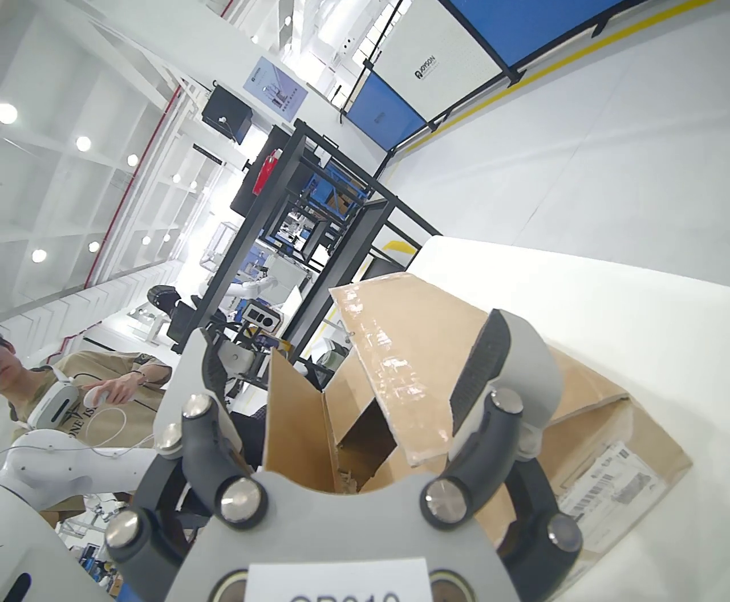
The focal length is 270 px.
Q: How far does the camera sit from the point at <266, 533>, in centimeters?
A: The depth is 5.3 cm.
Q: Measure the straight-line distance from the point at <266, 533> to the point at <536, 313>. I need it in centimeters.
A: I get 40.7 cm.
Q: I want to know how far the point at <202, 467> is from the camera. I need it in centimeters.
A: It's 6.3 cm away.
